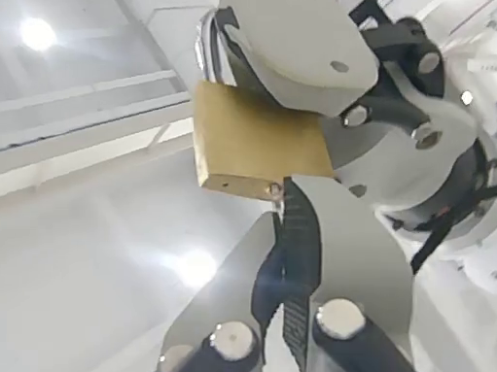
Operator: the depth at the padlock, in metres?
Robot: 0.131 m
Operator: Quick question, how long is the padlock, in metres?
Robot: 0.042 m
